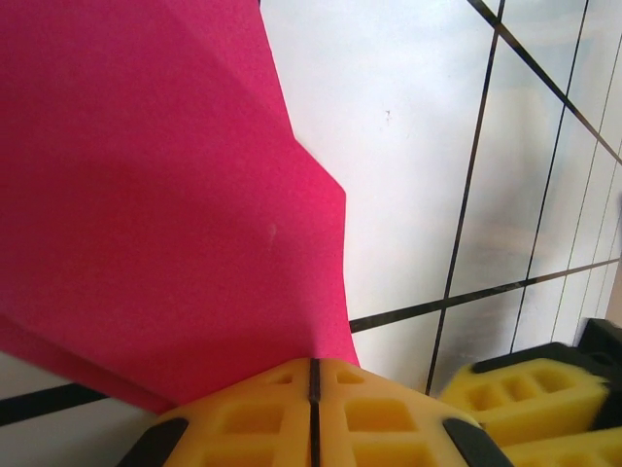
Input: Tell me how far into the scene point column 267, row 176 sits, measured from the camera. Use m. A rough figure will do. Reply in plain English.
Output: The camera is 0.07 m from point column 267, row 176.
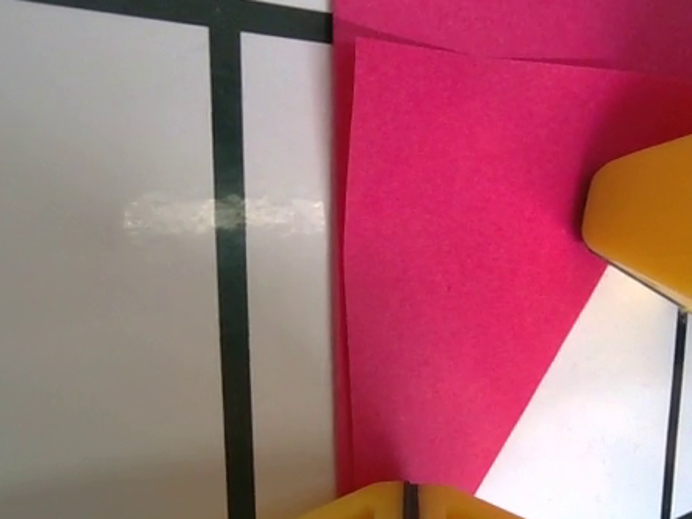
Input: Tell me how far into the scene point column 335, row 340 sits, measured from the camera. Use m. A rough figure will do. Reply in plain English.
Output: The camera is 0.09 m from point column 335, row 340.
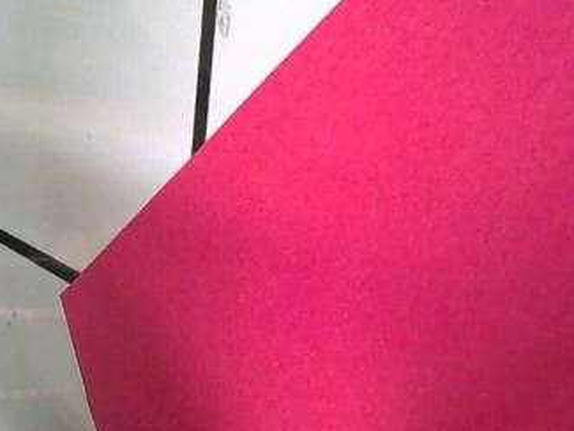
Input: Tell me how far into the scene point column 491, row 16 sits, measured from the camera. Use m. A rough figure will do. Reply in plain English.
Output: The camera is 0.08 m from point column 491, row 16.
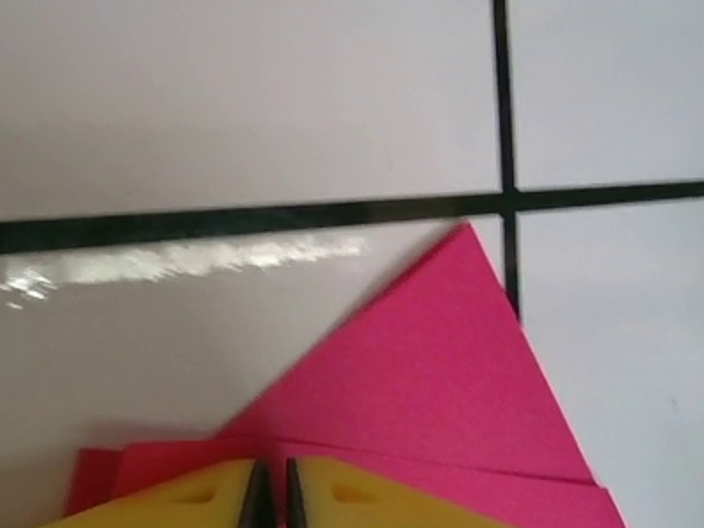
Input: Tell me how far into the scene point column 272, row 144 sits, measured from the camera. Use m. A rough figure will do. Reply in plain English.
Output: The camera is 0.09 m from point column 272, row 144.
